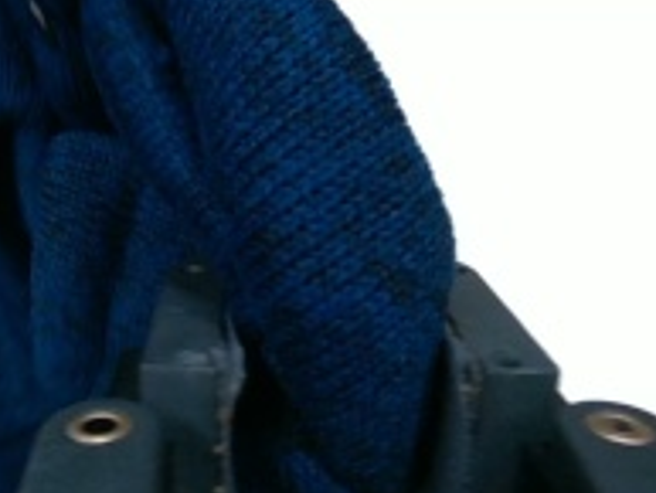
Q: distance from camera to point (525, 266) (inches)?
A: 9.4 inches
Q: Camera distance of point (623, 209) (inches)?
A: 9.9 inches
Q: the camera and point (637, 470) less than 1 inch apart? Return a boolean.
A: False
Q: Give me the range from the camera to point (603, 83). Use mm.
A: 277 millimeters
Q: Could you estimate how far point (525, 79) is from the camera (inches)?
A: 10.9 inches
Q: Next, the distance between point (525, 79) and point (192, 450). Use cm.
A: 23.2 centimeters
